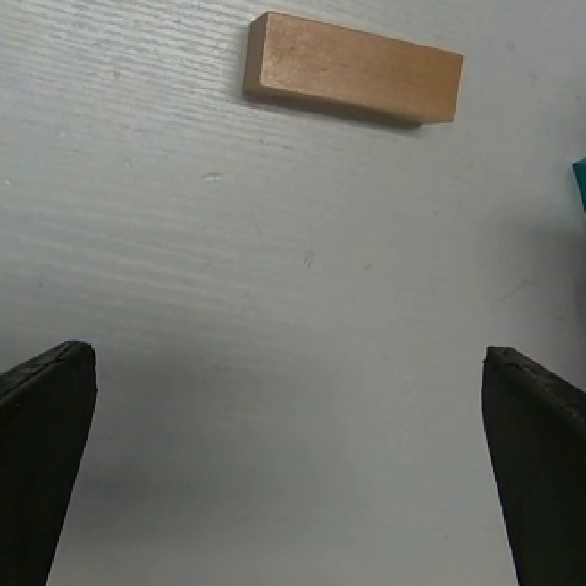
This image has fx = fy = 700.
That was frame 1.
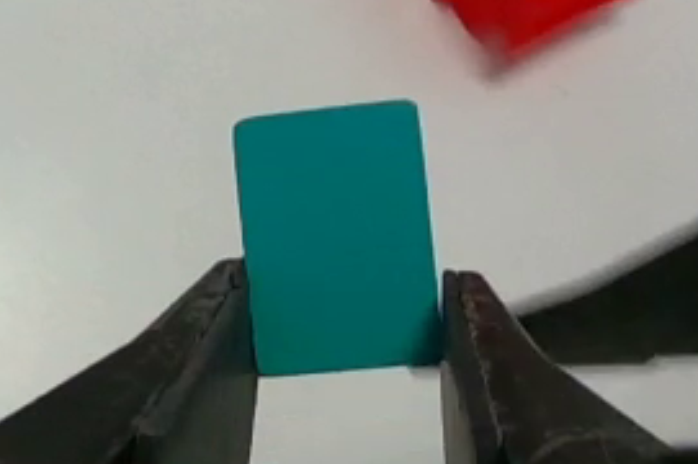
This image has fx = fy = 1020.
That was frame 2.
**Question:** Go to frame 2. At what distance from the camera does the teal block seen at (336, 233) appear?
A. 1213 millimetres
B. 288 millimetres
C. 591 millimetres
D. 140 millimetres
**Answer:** D

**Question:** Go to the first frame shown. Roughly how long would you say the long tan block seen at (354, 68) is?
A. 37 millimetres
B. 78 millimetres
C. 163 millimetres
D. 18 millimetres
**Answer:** B

